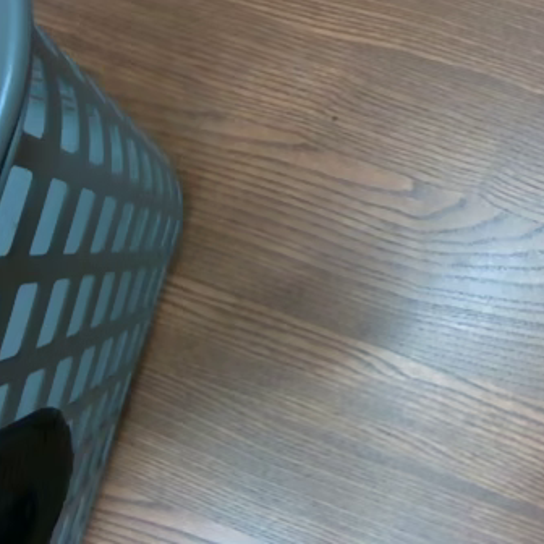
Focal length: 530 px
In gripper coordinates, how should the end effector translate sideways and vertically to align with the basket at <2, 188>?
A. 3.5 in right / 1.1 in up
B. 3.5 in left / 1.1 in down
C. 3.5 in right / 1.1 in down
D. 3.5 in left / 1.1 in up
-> D
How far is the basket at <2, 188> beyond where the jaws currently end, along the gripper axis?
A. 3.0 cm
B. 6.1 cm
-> B
